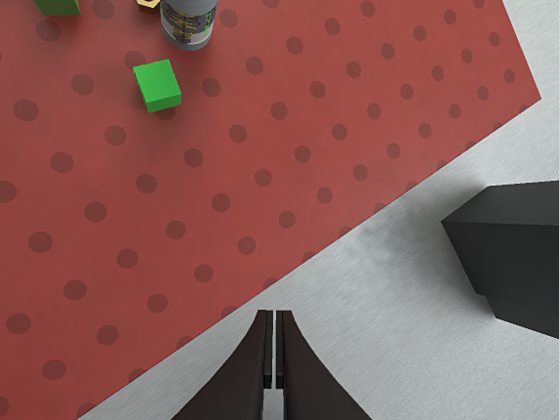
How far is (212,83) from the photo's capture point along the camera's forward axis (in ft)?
1.26

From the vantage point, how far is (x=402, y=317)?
133.0cm

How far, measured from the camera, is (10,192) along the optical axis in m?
0.32

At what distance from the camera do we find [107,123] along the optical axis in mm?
350

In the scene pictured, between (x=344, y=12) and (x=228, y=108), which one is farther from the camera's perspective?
(x=344, y=12)

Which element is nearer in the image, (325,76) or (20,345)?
(20,345)

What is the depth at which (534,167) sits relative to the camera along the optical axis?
153.6 centimetres

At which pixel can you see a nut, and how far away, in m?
(143, 4), 0.349 m

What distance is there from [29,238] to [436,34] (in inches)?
21.76

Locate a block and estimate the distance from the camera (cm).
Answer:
[157,85], 33.2 cm

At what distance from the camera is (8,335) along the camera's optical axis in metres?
0.32

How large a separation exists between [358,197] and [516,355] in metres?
1.57

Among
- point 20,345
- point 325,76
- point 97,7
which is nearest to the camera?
point 20,345

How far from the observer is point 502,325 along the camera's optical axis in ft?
4.87

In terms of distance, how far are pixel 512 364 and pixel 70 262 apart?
181.3 cm

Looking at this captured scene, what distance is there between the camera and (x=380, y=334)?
130.0 centimetres

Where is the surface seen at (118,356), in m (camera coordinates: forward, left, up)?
(0.352, 0.171, -0.154)

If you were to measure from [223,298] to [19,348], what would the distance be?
0.20 meters

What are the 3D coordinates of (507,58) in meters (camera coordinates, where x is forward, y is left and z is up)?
(0.513, -0.336, 0.224)

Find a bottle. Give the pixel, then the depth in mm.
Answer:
(188,14), 306 mm
